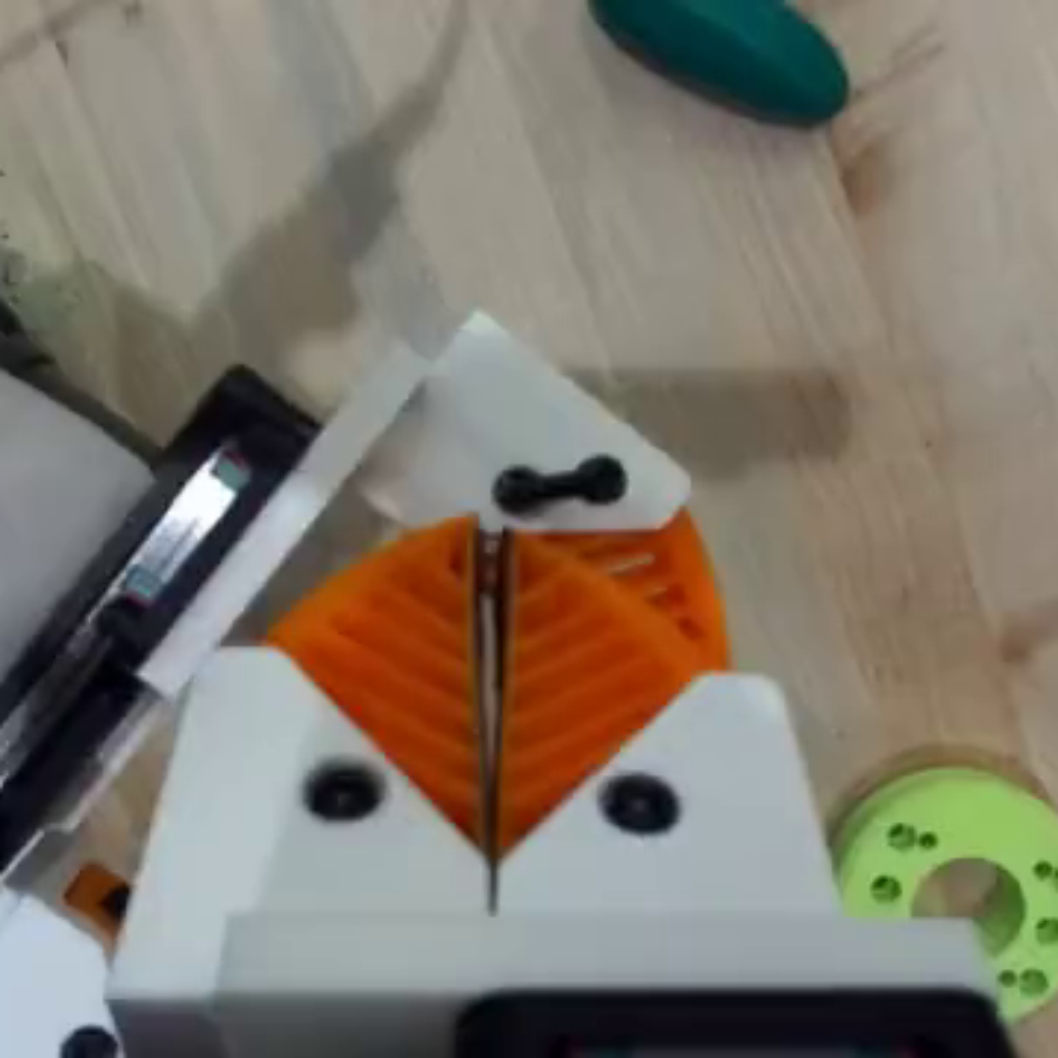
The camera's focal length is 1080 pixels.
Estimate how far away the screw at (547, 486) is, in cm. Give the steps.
True size ≈ 2.3 cm
Edges: (494, 494), (628, 476)
Size in the image = sqrt((628 - 494)^2 + (494 - 476)^2) = 135 px
Distance = focal length * true size / size in the image = 1080 * 2.3 / 135 = 18.4 cm
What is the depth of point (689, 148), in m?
0.356
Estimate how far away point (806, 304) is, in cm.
36.1
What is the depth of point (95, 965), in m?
0.188
